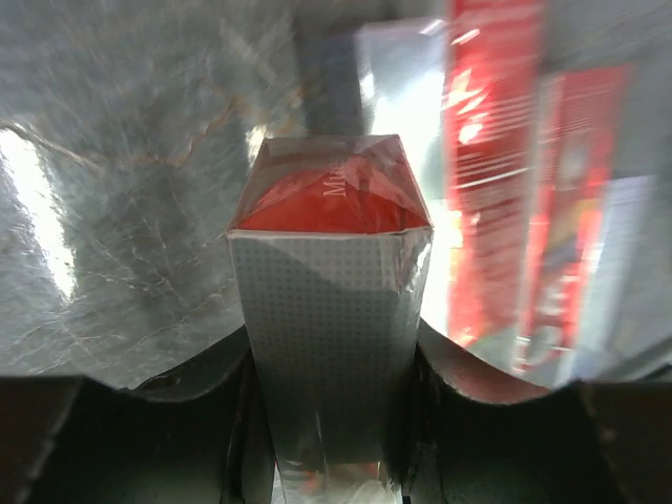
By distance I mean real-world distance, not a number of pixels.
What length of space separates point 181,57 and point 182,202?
2.37 inches

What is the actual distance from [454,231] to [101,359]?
18.2cm

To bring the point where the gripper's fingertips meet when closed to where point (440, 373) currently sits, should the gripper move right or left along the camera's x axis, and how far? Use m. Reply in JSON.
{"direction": "right", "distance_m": 0.021}

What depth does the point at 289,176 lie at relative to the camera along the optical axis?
0.086m

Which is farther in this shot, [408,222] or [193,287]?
[193,287]

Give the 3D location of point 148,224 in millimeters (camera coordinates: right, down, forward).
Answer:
(-86, -13, 182)

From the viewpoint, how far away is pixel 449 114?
0.185m

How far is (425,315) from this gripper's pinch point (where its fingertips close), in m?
0.085

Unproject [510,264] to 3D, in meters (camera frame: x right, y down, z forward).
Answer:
(0.098, 0.006, 0.238)

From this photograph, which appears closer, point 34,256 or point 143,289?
point 34,256

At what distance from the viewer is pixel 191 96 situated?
172mm

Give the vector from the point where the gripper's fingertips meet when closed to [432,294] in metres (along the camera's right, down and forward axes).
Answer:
(0.049, 0.003, 0.067)

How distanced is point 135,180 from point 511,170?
0.181 metres

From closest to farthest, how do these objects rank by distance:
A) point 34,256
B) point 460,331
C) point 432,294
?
point 34,256, point 432,294, point 460,331

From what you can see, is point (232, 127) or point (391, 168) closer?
point (391, 168)

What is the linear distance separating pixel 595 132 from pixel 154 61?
23.1 centimetres

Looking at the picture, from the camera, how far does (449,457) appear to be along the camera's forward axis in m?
0.062

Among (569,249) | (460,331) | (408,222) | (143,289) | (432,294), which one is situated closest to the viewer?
(408,222)

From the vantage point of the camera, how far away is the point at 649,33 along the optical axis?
11.30 inches

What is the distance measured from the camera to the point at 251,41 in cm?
17.5

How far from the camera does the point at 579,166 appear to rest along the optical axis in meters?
0.237

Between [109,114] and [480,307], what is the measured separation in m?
0.208

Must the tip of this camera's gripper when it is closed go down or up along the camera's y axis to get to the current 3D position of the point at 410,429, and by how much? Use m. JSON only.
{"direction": "down", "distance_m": 0.021}

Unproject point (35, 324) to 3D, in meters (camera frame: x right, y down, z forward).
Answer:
(-0.132, 0.031, 0.175)

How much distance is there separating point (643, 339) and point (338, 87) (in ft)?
1.508

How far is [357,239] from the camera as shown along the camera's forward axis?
0.071 metres

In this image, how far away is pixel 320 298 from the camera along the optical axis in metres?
0.077
